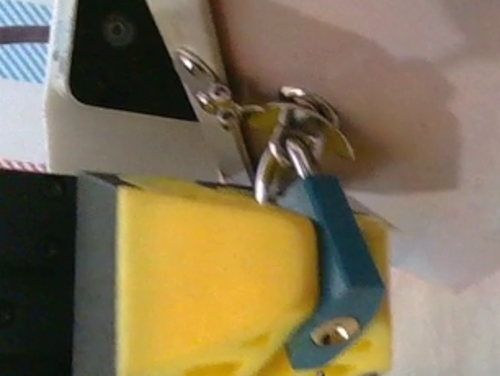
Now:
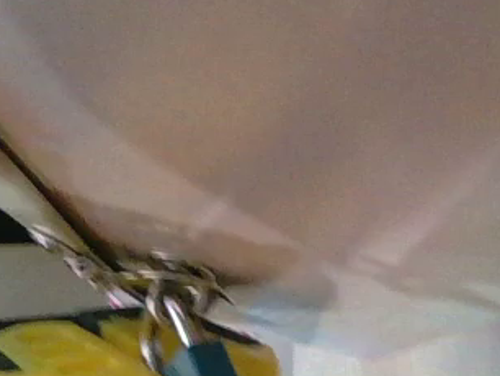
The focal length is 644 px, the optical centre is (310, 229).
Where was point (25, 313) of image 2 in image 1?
hidden
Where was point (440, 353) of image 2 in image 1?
out of view
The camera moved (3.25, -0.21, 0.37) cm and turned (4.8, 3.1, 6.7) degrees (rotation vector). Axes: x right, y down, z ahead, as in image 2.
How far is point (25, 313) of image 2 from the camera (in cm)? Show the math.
In image 1: hidden, so can't triangulate
Depth by eye ≈ 16.7 cm
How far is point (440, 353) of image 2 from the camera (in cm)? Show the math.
In image 1: out of view, so can't triangulate
Depth by eye ≈ 28.3 cm
